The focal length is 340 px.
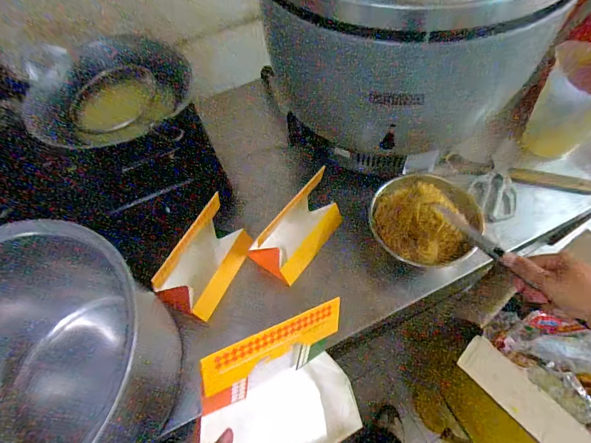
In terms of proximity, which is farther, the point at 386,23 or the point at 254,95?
the point at 254,95

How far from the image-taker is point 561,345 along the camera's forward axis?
0.663 m

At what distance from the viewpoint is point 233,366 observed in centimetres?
34.9

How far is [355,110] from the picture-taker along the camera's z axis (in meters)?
0.649

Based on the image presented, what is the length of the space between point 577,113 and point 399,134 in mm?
343

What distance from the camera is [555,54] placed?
24.80 inches

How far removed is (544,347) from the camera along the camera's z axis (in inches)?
26.49

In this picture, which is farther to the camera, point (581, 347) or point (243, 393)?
point (581, 347)

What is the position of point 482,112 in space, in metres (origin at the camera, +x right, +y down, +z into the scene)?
(0.370, -0.215, 0.659)

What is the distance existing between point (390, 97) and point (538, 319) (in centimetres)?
54.7

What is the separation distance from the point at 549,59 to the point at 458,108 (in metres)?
0.191

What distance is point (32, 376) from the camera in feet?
1.856

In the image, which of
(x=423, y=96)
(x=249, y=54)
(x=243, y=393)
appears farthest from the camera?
(x=249, y=54)

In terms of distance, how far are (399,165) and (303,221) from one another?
223 millimetres

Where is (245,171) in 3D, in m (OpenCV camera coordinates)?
(-0.112, -0.113, 0.756)

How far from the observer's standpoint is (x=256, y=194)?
2.501ft

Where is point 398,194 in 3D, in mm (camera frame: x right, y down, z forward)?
(191, -50, 621)

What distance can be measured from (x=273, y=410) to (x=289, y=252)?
0.284 m

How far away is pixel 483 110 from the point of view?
65.6 cm

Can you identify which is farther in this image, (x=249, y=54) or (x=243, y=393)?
(x=249, y=54)

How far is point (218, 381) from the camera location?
346 mm

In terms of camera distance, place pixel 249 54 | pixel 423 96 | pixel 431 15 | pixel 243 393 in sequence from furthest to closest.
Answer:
pixel 249 54, pixel 423 96, pixel 431 15, pixel 243 393

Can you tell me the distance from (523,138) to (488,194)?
15.2 centimetres
